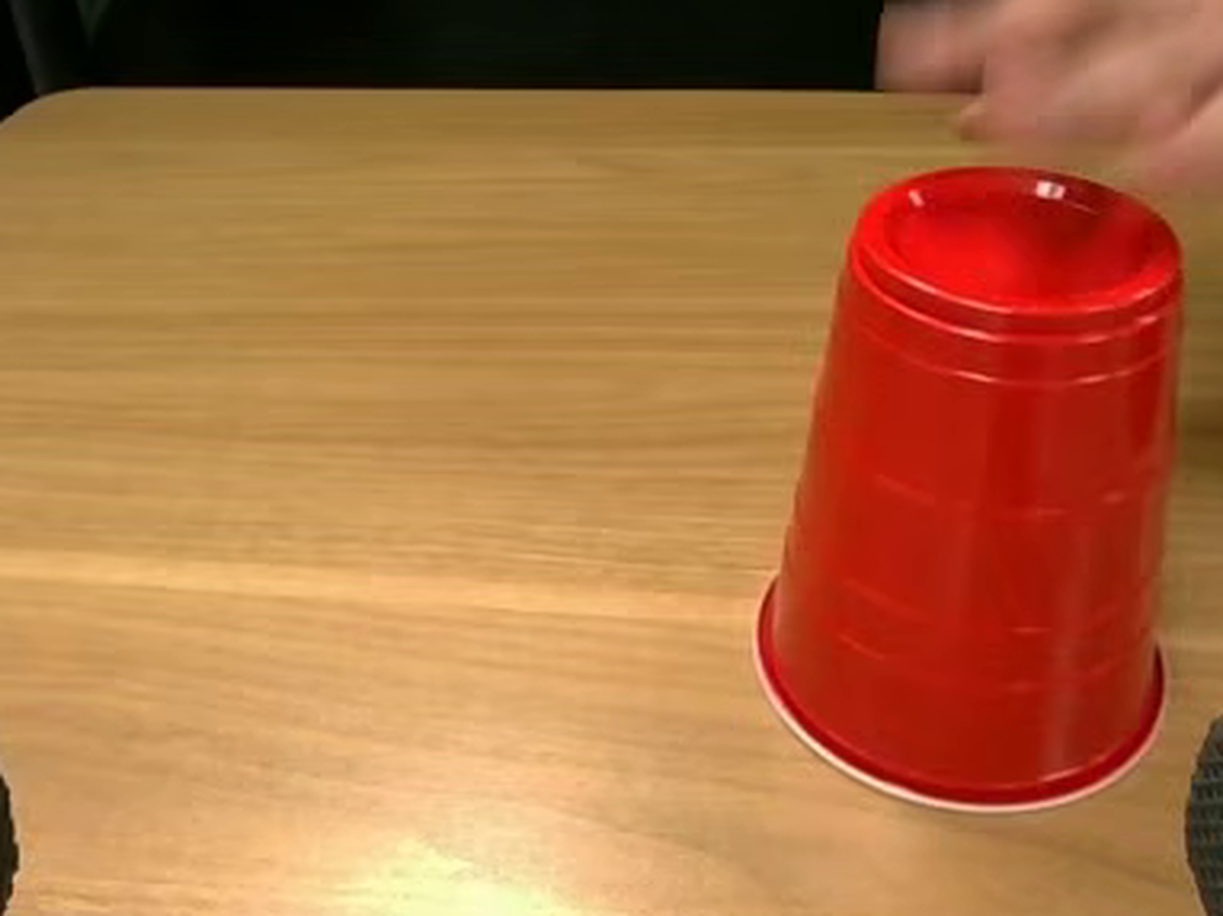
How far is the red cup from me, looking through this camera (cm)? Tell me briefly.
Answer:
About 24.7 centimetres.
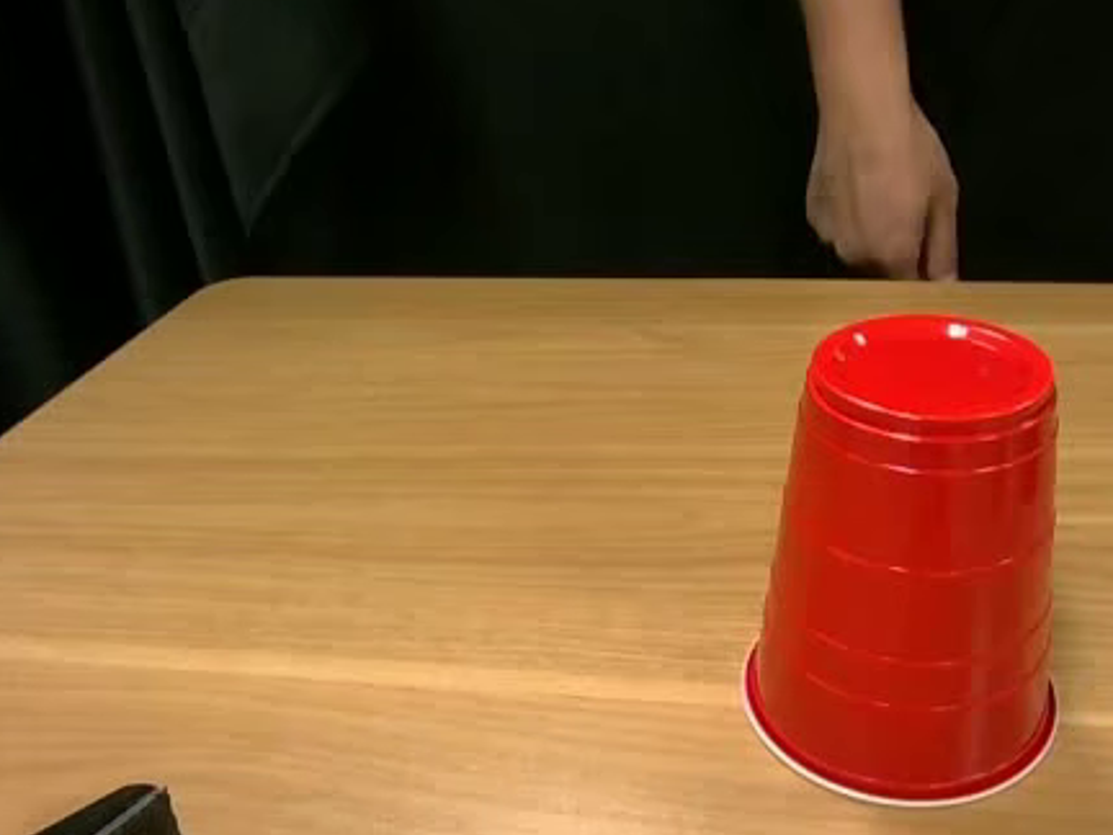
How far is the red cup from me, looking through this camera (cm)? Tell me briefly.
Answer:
About 25.8 centimetres.
